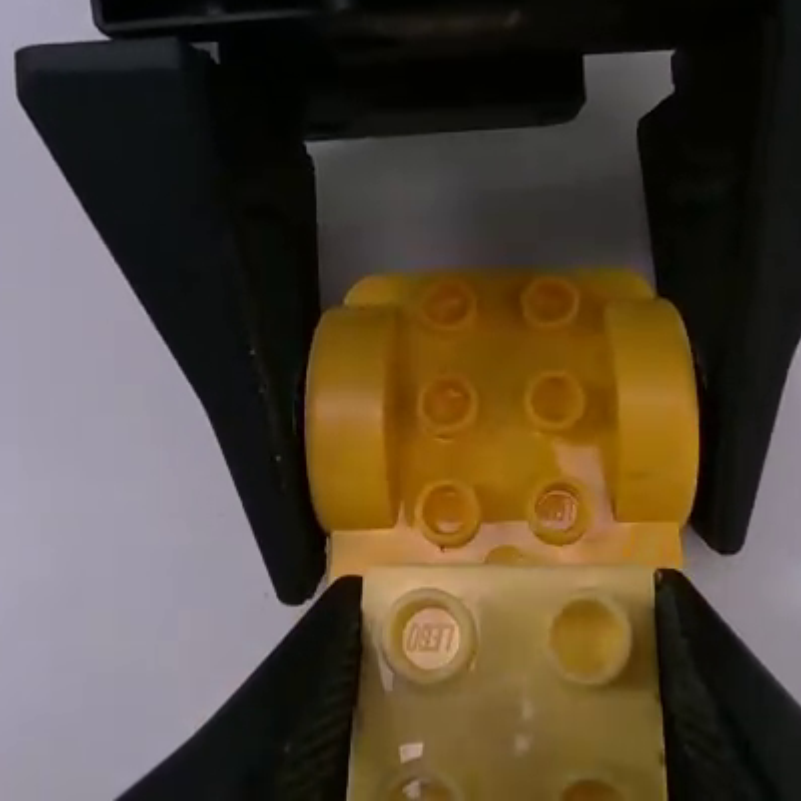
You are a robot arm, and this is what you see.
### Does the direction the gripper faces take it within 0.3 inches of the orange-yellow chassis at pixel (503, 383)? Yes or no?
No

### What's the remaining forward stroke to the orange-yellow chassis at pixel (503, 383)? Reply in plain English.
1.0 inches from the fingertips.

